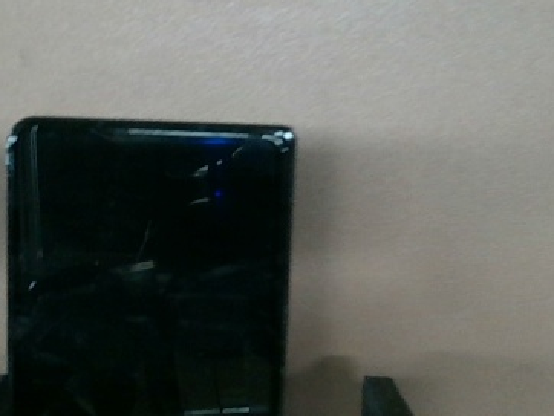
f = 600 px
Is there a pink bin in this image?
no
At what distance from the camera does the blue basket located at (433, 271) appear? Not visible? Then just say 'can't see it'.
can't see it
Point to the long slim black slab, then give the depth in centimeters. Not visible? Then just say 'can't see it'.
(153, 282), 14 cm
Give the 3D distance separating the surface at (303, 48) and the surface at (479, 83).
About 5 cm.
